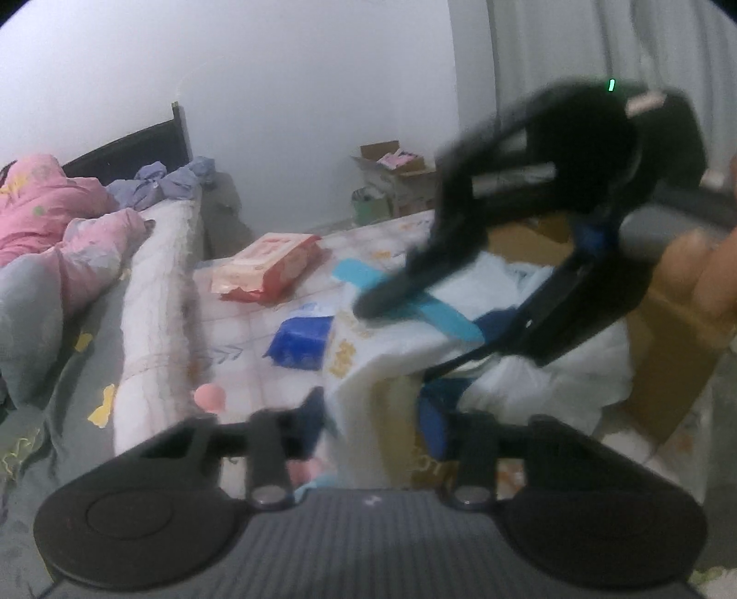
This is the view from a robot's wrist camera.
<question>How far back from the lens is the surface at (247, 313)?</question>
<answer>roughly 0.48 m</answer>
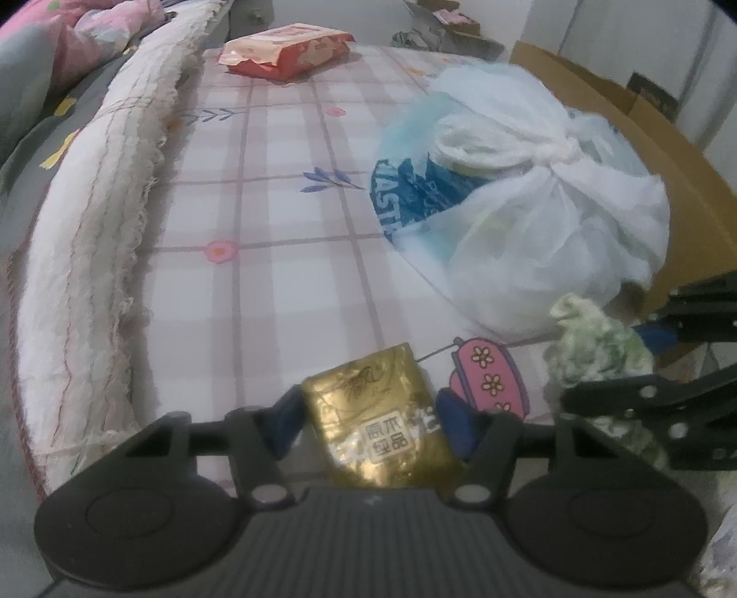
<question>How far back from the lens is the surface at (347, 227)?</question>
<answer>roughly 0.23 m</answer>
